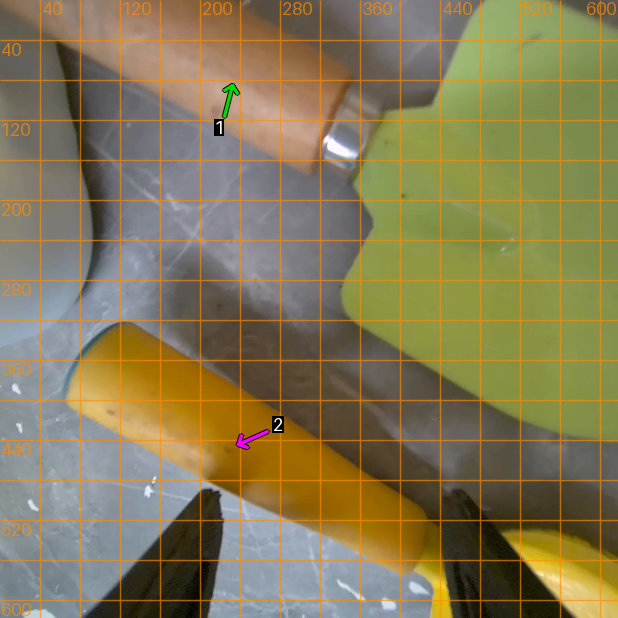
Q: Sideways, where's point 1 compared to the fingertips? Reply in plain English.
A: 1.9 centimeters left or so.
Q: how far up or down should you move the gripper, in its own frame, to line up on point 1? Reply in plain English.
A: I'd say 9.5 centimeters up.
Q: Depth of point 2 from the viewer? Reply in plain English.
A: Maybe 8.8 centimeters.
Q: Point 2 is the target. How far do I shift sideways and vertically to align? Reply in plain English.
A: Translate 2.1 centimeters left and 2.0 centimeters up.
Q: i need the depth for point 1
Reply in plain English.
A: Around 7.2 centimeters.
